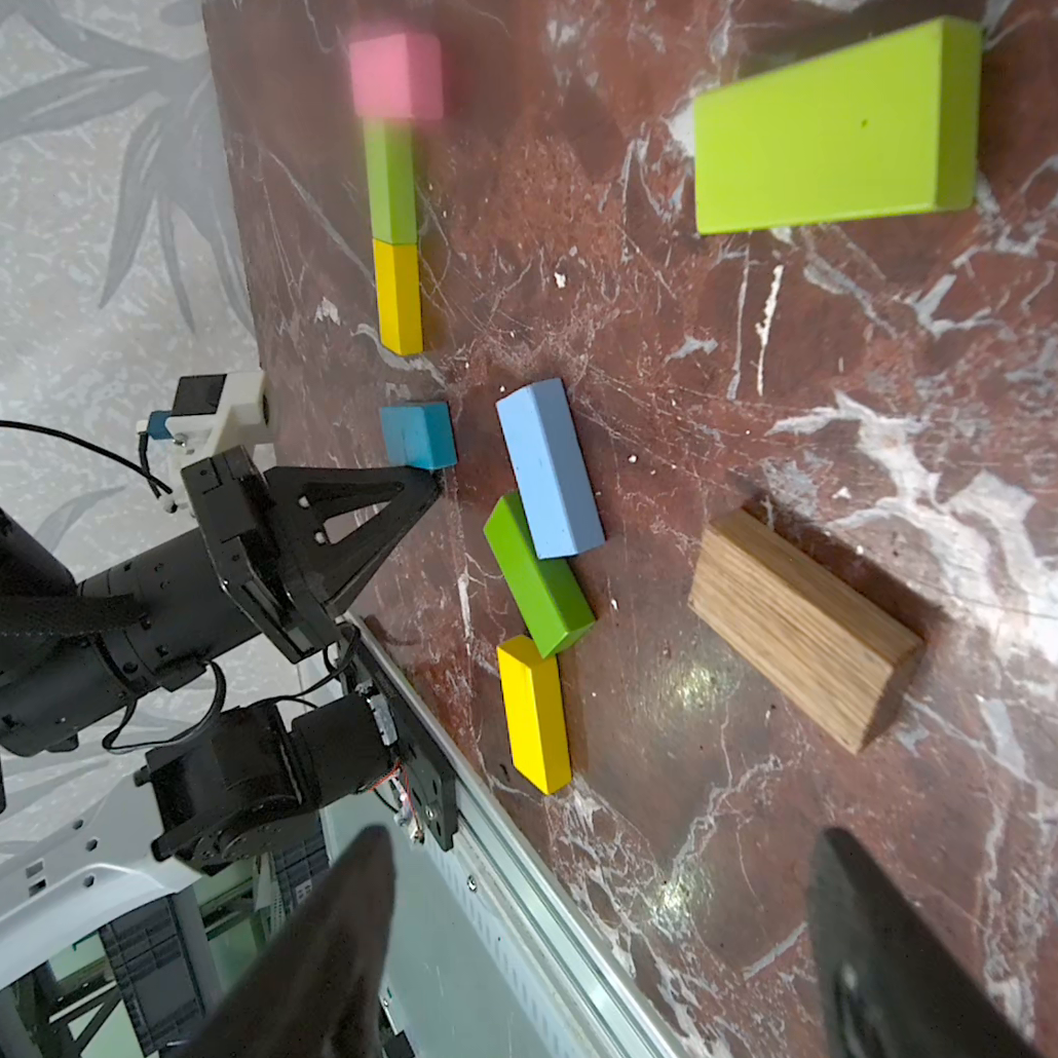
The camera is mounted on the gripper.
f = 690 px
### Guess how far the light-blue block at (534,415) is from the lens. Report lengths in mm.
253 millimetres

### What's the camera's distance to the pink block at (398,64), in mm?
277 millimetres

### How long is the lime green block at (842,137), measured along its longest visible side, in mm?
61 millimetres

